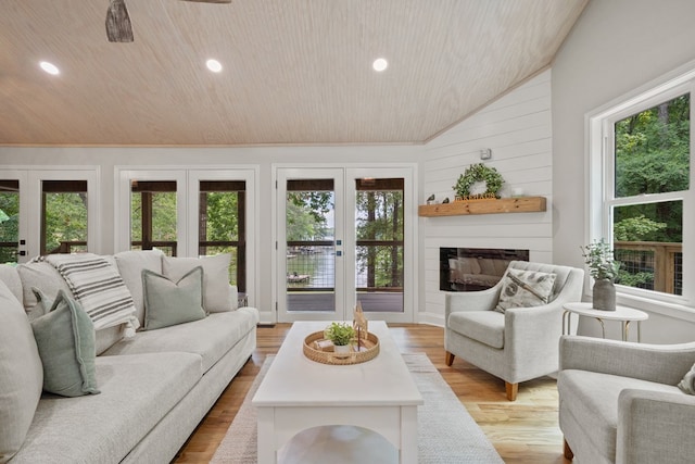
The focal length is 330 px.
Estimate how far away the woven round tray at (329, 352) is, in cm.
166.2
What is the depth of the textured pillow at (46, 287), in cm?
166.1
